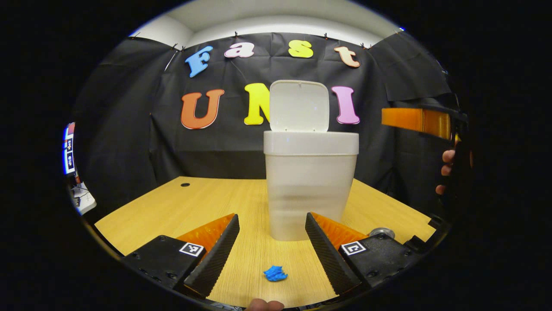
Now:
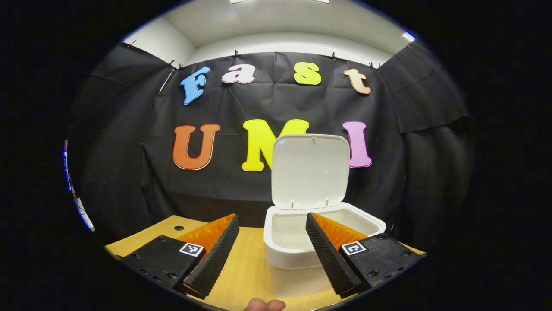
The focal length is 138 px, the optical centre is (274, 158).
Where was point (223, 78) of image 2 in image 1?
[225, 54]
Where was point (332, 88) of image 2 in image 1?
[323, 60]
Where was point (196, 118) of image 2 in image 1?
[201, 86]
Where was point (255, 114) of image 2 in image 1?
[255, 79]
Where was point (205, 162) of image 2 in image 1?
[211, 120]
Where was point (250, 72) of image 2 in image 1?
[250, 48]
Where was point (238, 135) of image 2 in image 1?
[240, 97]
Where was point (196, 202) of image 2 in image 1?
[202, 158]
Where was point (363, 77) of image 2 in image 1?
[352, 54]
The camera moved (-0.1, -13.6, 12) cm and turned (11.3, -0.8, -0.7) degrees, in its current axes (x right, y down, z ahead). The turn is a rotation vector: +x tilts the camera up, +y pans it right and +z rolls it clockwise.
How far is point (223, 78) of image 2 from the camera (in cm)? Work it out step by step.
Same point in image 1: (225, 54)
Lens distortion: too large to triangulate
Depth ~ 76.3 cm
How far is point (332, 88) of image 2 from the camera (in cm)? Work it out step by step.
Same point in image 1: (323, 60)
Lens distortion: too large to triangulate
Depth ~ 78.1 cm
